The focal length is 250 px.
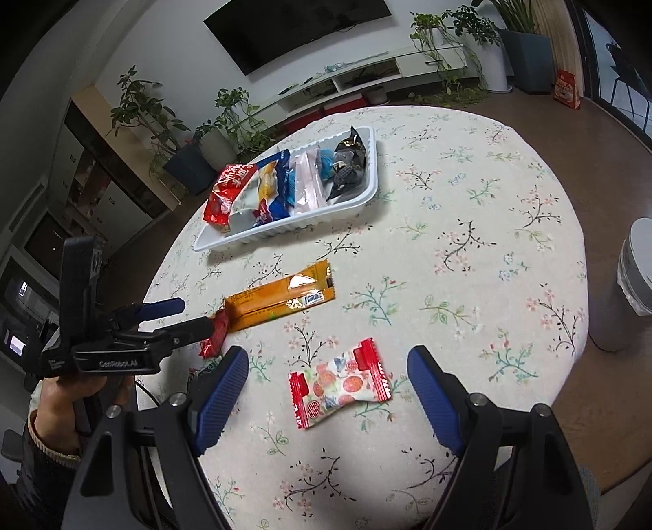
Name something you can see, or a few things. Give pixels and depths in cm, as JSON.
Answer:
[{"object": "floral tablecloth", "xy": [448, 228], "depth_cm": 19.8}, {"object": "glossy red-edged candy packet", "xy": [340, 381], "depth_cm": 15.3}]

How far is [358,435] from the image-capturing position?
0.140 metres

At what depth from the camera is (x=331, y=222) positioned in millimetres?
273

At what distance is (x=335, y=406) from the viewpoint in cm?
14.7

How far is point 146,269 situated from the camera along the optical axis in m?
1.985

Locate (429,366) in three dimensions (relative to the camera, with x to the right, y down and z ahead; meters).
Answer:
(0.042, 0.035, 0.094)

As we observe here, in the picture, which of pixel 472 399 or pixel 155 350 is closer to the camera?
pixel 472 399

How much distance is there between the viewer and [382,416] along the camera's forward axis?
141mm

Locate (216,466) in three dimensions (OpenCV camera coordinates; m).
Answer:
(-0.098, 0.161, 0.160)

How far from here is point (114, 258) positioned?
336.0 centimetres

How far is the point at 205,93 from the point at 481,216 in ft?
8.400

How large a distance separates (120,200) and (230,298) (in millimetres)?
3680

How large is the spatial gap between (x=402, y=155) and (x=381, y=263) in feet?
0.582

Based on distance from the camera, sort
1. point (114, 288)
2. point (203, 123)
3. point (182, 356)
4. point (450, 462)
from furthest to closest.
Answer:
point (114, 288)
point (203, 123)
point (182, 356)
point (450, 462)

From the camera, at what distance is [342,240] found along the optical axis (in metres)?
0.249

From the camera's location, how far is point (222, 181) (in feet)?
1.093

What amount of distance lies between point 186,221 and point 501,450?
2537mm

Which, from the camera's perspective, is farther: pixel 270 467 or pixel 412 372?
pixel 270 467
